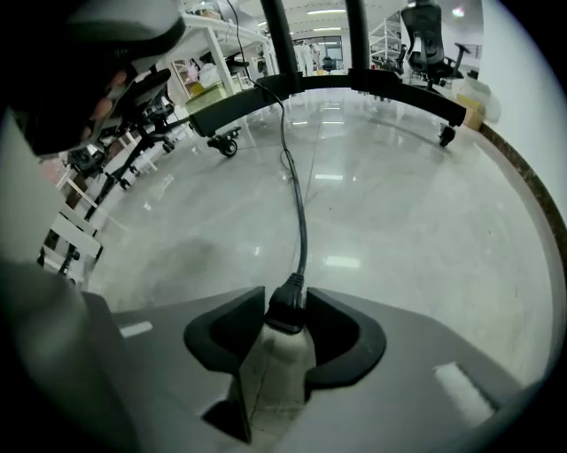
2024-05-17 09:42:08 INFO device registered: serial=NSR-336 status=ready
Quick one: the plug seen at (285, 314) or the surface at (307, 123), which is farther out from the camera?
the surface at (307, 123)
Tell me the distance between the camera and the surface at (217, 193).
194 millimetres
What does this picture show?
A wide-angle view from a gripper holding a black cable's plug above a shiny pale floor, with a black wheeled stand, office chairs and white tables in the room beyond.
What is the distance between the camera and the surface at (357, 190)?
147 millimetres
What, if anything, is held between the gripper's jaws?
The gripper is holding a black plug on the end of a cable.
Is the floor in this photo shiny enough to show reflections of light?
Yes, the pale floor shows bright reflections of light.
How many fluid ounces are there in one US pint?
16 fluid ounces
Is the surface at (237, 159) farther from the camera than the surface at (327, 221), or is it the other way around?
the surface at (237, 159)
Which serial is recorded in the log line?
The serial recorded is NSR-336.
